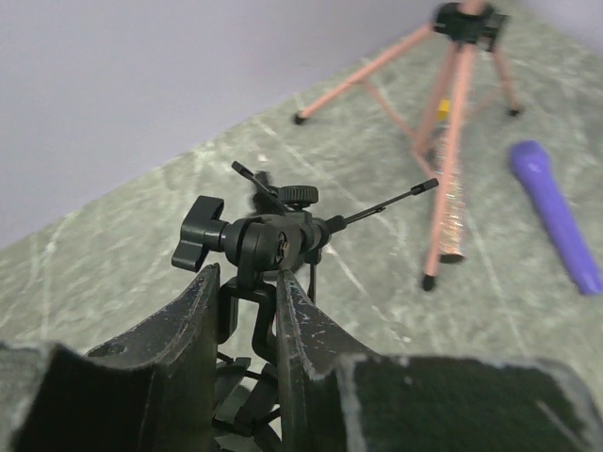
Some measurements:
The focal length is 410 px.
which is nearer, the surface at 286,88 or the surface at 113,116 The surface at 113,116
How far does the surface at 598,264 lie from the point of view of this shot? 58.8 cm
Relative to the camera, is the surface at 485,411 farther off than the surface at 483,102? True or false? False
Distance between the surface at 483,102 and the surface at 390,113 please 16.4 cm
The surface at 588,54 — depth? 76.3 cm
